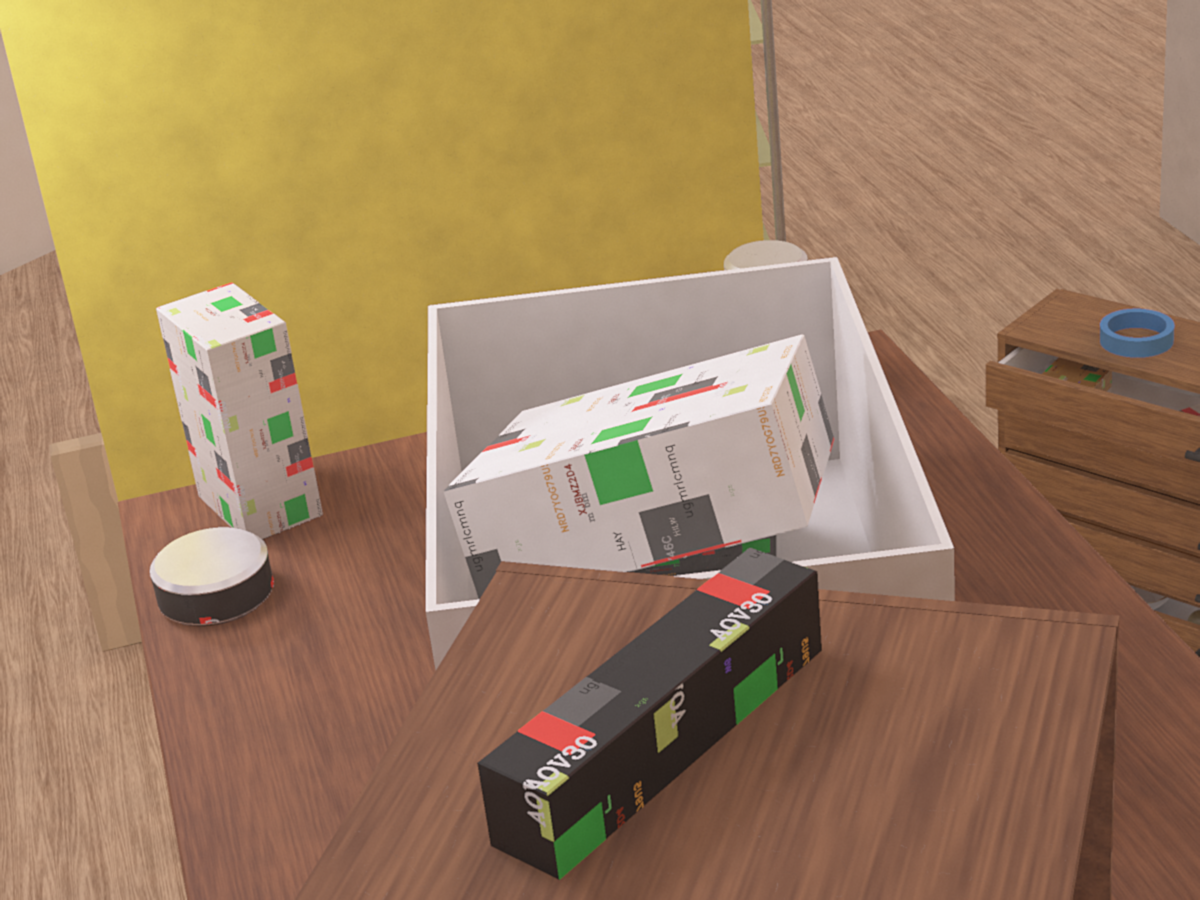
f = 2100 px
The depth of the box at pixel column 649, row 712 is 0.9 m.
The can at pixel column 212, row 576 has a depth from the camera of 1.5 m.
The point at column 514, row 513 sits 1.3 m from the camera.
